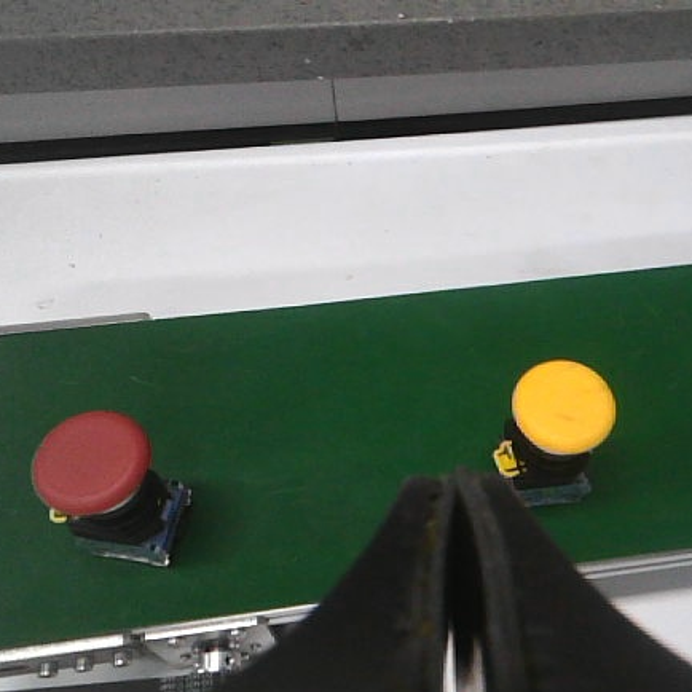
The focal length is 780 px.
### Before I do anything, I need to know how wide the round yellow button at <563, 402> is. Report lengths in centimetres. Digits only.
4.0

### Between the red button at <91, 463> and the round yellow button at <563, 402>, how far is it, in centimetres? Digits only.
17.7

